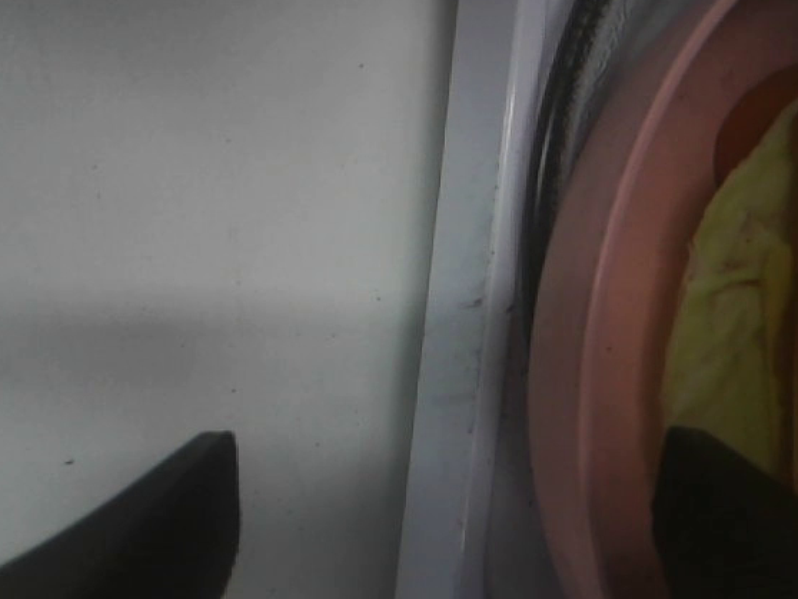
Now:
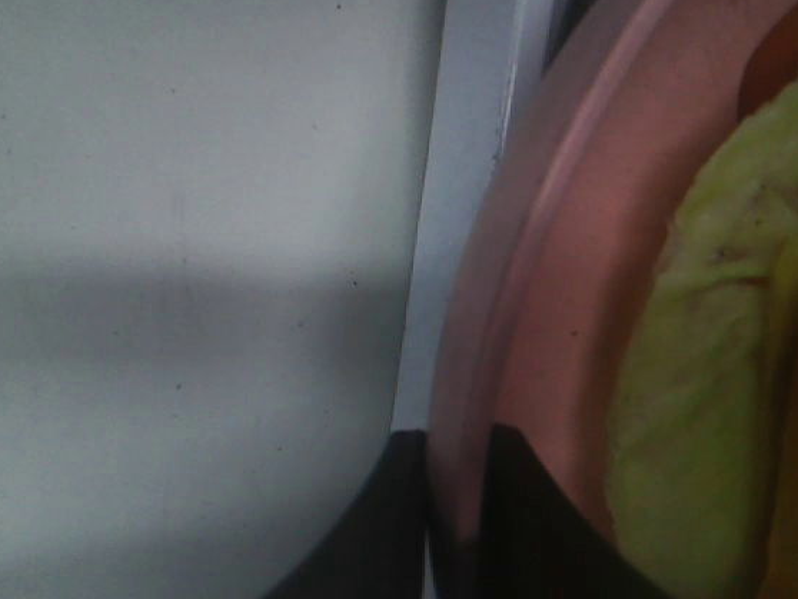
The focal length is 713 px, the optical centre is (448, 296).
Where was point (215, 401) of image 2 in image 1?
[263, 402]
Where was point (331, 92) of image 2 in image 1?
[355, 137]
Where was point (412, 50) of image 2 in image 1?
[422, 100]
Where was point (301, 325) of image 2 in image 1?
[334, 336]
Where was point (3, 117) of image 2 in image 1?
[92, 168]
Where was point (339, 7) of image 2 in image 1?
[361, 67]
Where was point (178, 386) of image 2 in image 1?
[232, 390]
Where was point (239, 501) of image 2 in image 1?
[284, 490]
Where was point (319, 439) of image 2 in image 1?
[351, 436]
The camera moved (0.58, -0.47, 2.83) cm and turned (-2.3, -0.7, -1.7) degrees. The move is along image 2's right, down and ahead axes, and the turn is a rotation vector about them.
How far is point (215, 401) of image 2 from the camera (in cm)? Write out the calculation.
Same point in image 1: (263, 402)
Lens distortion: small
With the camera's turn undone = (263, 402) rotated by (2.3, 0.7, 1.7) degrees = (271, 367)
Disparity in x = 271 - 215 = 56 px
Pixels from centre = 271 - 448 = -177 px
Depth = (focal length * move right - pixels from centre * move ahead) / disparity = (713 * 0.58 - (-177) * 2.83) / 56 = (413.54 - (-500.91)) / 56 = 914.45 / 56 = 16.3 cm
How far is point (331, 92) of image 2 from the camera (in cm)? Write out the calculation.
Same point in image 1: (355, 137)
Lens distortion: small
With the camera's turn undone = (355, 137) rotated by (2.3, 0.7, 1.7) degrees = (368, 104)
Disparity in x = 368 - 331 = 37 px
Pixels from centre = 368 - 448 = -80 px
Depth = (focal length * move right - pixels from centre * move ahead) / disparity = (713 * 0.58 - (-80) * 2.83) / 37 = (413.54 - (-226.4)) / 37 = 639.94 / 37 = 17.3 cm
